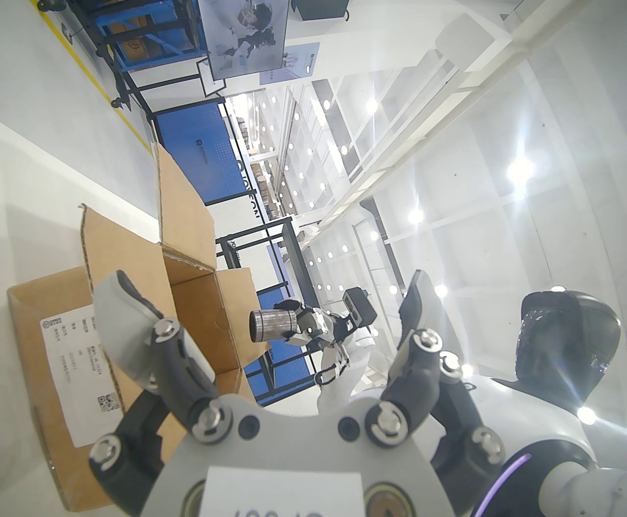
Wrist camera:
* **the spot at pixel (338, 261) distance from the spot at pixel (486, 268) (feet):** 12.3
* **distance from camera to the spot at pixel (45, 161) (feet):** 1.0
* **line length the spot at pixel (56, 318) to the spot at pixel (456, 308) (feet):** 20.8
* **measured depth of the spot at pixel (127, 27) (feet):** 6.7
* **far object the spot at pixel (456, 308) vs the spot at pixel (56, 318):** spot at pixel (456, 308)
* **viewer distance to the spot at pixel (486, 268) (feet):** 14.5
